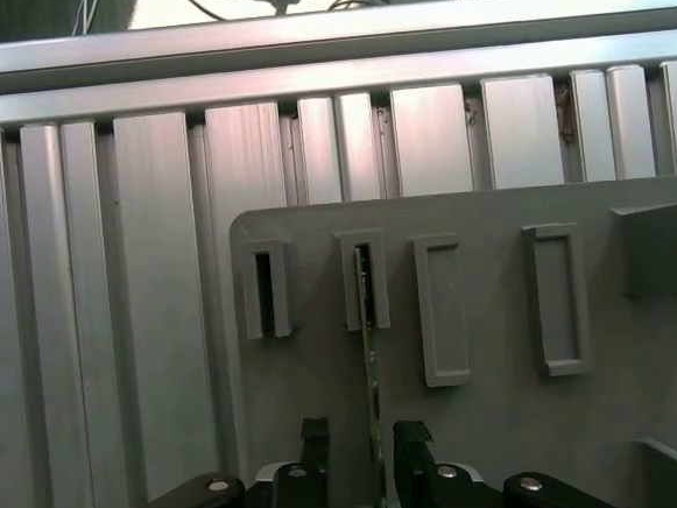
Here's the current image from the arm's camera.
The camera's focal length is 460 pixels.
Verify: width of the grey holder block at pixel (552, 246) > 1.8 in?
no
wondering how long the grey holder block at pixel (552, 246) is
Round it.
The longest side of the grey holder block at pixel (552, 246) is approximately 2 in.
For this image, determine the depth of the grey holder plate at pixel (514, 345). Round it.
The photo places the grey holder plate at pixel (514, 345) at a depth of 7 in.
